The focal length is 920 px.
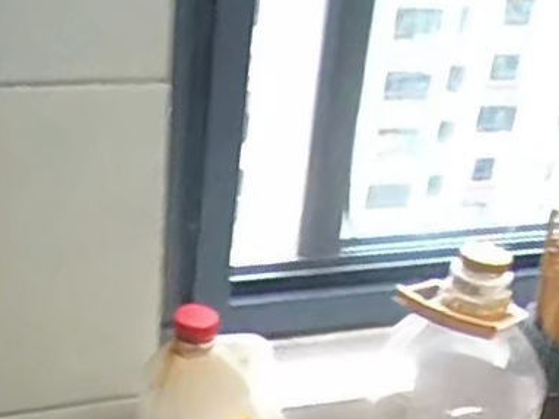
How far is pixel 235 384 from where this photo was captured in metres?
0.730

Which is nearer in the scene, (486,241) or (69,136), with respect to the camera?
(69,136)

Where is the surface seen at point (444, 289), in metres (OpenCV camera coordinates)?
(0.134, 0.066, 0.758)

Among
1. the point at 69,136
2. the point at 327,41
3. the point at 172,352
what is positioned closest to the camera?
the point at 172,352

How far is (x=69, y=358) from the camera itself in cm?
95.4

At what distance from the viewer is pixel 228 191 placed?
3.003ft

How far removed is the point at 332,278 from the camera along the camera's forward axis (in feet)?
3.371

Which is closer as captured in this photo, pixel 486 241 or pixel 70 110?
pixel 70 110

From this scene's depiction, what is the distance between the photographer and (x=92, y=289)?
903 millimetres

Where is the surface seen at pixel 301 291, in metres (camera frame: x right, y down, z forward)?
(0.023, 0.088, 0.989)

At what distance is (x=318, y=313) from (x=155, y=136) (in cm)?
33.4

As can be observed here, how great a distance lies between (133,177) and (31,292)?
0.209 meters

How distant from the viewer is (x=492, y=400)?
84.7 cm

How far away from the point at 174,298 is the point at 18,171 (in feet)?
0.631

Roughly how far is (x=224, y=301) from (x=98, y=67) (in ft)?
0.870

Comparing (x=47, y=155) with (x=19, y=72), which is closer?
(x=47, y=155)

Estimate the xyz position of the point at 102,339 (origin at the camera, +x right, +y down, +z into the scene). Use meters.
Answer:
(-0.182, 0.134, 0.938)

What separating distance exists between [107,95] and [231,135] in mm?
171

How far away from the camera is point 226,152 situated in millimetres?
891

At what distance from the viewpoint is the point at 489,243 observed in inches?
45.61

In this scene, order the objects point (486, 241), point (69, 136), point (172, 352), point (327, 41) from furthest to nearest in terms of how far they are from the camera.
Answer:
point (486, 241), point (327, 41), point (69, 136), point (172, 352)

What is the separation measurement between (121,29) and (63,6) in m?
0.063

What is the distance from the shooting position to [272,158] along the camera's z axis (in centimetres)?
142.1
